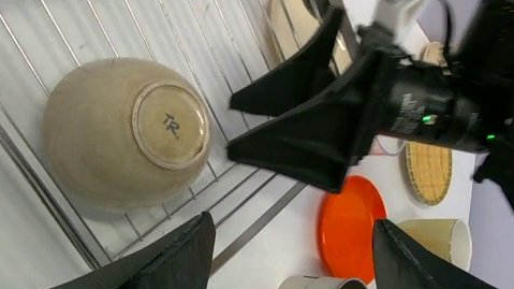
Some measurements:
### To centre the cream speckled bowl at (128, 124) in the next shot, should the wrist yaw right or left?
left

### Would cropping away the right half of this picture keep the part of the orange plate at (349, 213) in view?
no

